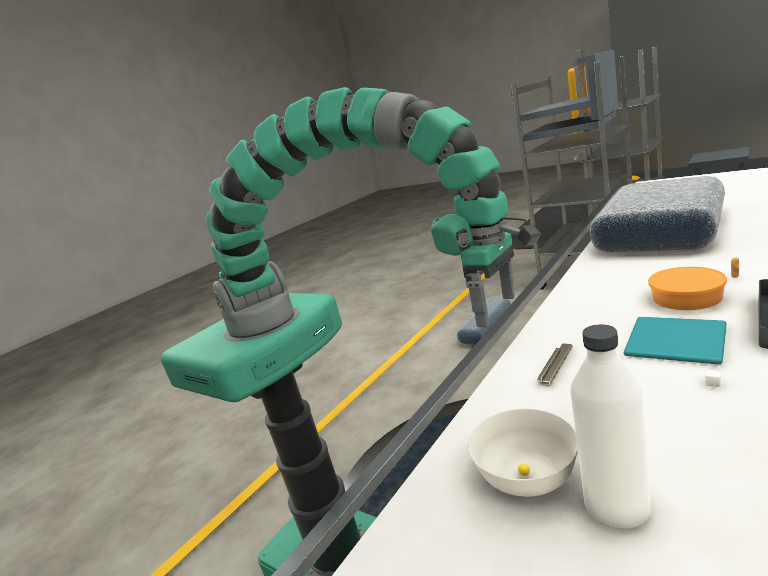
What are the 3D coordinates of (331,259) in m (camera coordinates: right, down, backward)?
(-0.635, -0.345, -5.768)

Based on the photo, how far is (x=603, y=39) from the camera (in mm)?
7090

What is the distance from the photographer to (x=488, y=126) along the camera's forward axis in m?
8.603

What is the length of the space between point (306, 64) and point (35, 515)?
8.315 meters

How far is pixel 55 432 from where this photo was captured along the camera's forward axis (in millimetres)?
3178

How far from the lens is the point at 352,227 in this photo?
7313 millimetres

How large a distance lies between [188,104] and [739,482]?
25.362 ft

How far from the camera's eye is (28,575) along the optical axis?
6.539 ft

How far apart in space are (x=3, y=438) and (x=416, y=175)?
26.589 ft

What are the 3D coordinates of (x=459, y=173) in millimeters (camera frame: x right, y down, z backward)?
(118, -179, -747)

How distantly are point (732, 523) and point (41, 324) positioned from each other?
21.863 ft

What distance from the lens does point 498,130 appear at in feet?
27.982

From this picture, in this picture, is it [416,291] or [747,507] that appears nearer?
[747,507]

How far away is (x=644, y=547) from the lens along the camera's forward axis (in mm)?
653

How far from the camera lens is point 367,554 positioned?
0.749 metres

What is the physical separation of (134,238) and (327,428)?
16.965ft

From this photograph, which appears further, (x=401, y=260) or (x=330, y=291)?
(x=401, y=260)

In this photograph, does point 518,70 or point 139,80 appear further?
point 518,70

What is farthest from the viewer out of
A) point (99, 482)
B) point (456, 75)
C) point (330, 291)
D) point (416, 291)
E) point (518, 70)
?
point (456, 75)

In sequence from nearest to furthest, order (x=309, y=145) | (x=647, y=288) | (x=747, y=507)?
1. (x=747, y=507)
2. (x=309, y=145)
3. (x=647, y=288)

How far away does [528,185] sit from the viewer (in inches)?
127.75

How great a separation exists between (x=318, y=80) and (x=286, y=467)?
29.539 ft

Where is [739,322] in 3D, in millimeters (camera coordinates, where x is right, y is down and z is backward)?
(821, 80, -1101)
